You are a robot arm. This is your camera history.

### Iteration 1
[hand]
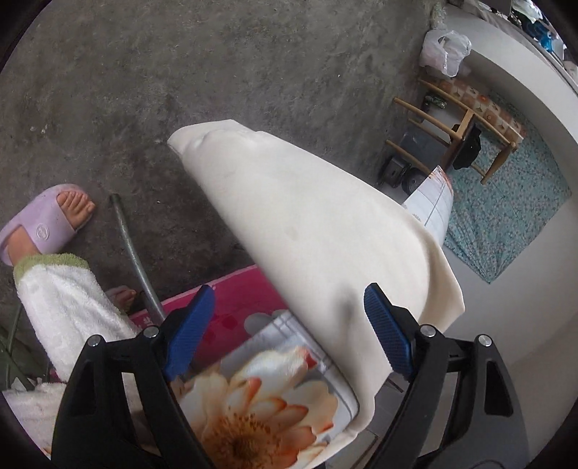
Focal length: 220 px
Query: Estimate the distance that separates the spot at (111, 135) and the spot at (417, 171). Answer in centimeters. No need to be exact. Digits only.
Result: 179

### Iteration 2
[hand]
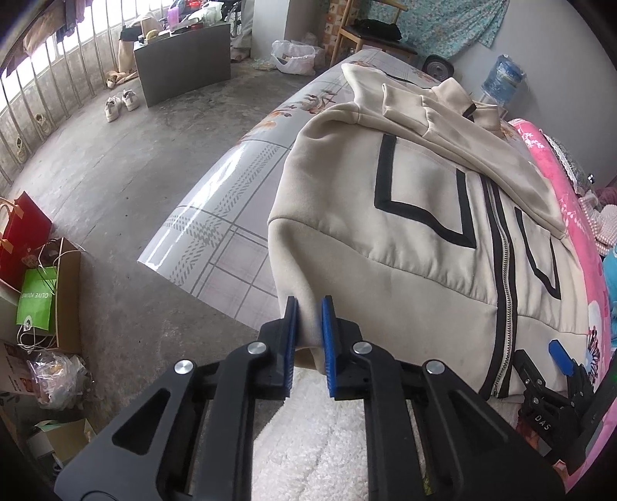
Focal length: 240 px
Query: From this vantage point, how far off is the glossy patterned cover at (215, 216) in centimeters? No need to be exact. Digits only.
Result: 17
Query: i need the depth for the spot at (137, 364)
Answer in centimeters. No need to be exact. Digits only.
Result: 48
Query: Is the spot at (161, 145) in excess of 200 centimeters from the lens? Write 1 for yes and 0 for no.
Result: 0
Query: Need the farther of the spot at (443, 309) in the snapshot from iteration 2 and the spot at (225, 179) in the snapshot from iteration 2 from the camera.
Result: spot at (225, 179) in the snapshot from iteration 2
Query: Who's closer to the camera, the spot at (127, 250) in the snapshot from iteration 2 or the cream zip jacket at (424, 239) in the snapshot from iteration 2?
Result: cream zip jacket at (424, 239) in the snapshot from iteration 2
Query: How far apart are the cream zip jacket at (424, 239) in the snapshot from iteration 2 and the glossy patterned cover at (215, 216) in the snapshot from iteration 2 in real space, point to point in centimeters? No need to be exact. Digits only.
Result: 17
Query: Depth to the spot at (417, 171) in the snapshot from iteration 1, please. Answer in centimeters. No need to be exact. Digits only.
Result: 147
